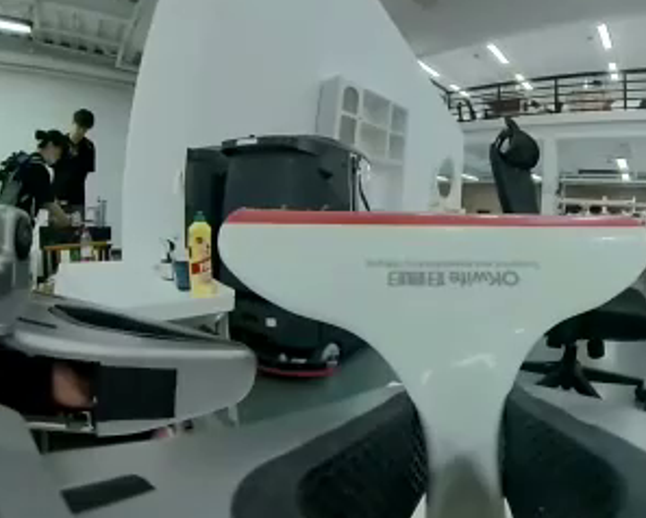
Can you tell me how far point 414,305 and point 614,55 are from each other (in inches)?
301.07

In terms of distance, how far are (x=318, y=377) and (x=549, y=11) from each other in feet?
22.437

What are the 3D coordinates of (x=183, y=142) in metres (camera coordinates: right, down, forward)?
(-0.649, -0.496, 1.513)

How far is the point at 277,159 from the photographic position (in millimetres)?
1432

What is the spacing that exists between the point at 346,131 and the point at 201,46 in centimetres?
148.9

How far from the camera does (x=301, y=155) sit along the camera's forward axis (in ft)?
4.605

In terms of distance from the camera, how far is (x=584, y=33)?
3991 mm

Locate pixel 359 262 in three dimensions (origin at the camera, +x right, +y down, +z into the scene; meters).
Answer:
(0.011, 0.001, 0.101)

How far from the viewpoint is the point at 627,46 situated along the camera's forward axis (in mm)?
3540

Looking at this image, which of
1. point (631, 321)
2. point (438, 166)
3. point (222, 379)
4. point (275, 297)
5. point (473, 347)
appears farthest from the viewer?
point (438, 166)

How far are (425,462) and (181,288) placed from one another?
1.065 m

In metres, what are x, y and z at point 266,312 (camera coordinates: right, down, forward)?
(-0.242, 0.224, 1.491)

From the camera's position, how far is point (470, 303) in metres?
0.088

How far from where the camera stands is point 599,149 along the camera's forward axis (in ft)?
13.685

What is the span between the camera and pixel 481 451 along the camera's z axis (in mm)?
86

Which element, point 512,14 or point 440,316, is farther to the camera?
point 512,14

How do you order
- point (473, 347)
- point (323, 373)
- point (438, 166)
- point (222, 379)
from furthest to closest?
point (438, 166)
point (323, 373)
point (222, 379)
point (473, 347)

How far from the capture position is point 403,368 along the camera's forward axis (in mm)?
95

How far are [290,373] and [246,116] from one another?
1.693m

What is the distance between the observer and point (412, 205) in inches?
142.34

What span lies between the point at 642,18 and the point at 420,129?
4.956 m

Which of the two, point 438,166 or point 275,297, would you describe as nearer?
point 275,297

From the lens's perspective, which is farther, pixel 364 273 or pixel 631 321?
pixel 631 321
